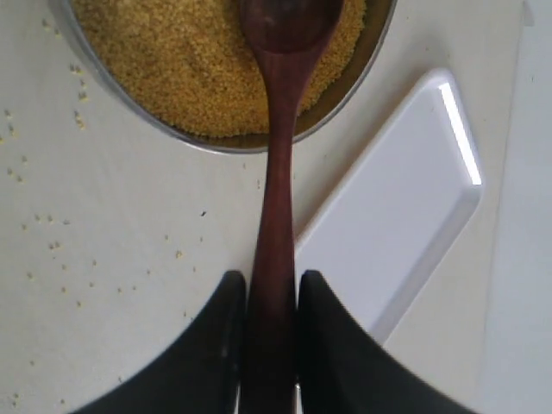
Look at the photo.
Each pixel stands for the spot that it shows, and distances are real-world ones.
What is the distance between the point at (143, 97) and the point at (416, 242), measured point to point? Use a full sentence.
The point at (143, 97) and the point at (416, 242) are 13.1 inches apart.
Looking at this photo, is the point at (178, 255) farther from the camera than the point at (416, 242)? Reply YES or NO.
NO
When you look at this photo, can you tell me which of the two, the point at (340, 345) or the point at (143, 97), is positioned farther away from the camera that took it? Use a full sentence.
Given the point at (340, 345) and the point at (143, 97), the farther one from the lens is the point at (143, 97).
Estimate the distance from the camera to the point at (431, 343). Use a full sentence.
The depth at the point at (431, 343) is 20.5 inches.
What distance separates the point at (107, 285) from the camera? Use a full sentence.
Relative to the camera, the point at (107, 285) sits at a depth of 8.7 inches.
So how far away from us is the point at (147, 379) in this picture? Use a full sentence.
From where the picture was taken, the point at (147, 379) is about 2.7 inches away.
